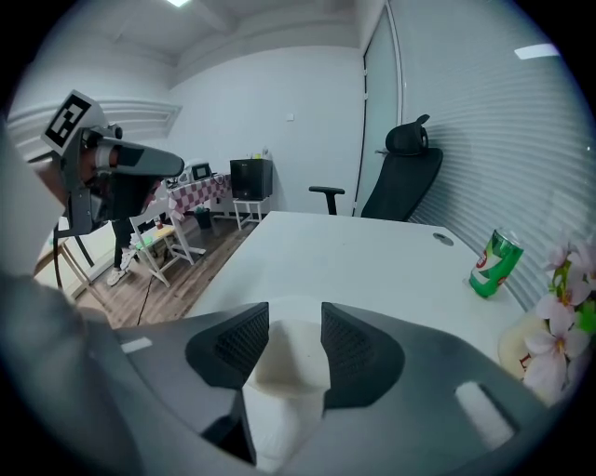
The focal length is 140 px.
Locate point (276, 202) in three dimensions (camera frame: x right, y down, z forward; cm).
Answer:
(-32.1, -51.0, 205.5)

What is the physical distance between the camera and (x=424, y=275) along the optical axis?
193mm

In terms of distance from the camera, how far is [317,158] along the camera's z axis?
1.671m

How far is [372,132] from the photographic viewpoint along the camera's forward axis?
112.3cm

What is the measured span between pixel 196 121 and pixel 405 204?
2828 mm

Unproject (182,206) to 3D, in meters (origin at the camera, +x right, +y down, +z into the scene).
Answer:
(-0.999, -0.255, 1.003)

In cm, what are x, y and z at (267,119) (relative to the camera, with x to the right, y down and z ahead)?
(-38.5, -151.2, 148.7)

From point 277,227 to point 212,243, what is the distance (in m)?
1.650

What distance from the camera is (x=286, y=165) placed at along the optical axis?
176.9 centimetres

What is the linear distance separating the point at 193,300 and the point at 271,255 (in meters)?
1.146

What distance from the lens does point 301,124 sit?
4.848ft

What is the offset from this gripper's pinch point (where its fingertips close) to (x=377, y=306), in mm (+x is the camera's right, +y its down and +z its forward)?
(111, 39, 51)

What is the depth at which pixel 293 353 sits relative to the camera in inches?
4.28

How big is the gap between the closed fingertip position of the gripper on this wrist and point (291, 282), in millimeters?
91

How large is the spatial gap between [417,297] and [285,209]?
202.7 cm

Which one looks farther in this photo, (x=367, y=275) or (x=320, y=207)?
(x=320, y=207)

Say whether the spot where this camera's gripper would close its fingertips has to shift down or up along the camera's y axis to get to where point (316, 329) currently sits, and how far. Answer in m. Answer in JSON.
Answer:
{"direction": "down", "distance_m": 0.045}

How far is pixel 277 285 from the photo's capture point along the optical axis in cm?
18.9

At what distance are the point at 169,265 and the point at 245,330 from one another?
1688mm

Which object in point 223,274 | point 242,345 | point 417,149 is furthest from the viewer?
point 417,149

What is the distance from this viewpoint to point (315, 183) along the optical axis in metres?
1.843

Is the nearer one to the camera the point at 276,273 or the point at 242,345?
the point at 242,345

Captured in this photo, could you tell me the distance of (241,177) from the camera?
1.567 m

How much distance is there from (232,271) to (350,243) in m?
0.231

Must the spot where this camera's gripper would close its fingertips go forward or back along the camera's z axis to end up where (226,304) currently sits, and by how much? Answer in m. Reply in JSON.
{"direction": "forward", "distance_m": 0.051}

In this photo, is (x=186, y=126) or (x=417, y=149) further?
(x=186, y=126)

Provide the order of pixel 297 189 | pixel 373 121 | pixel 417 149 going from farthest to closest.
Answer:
pixel 297 189, pixel 373 121, pixel 417 149
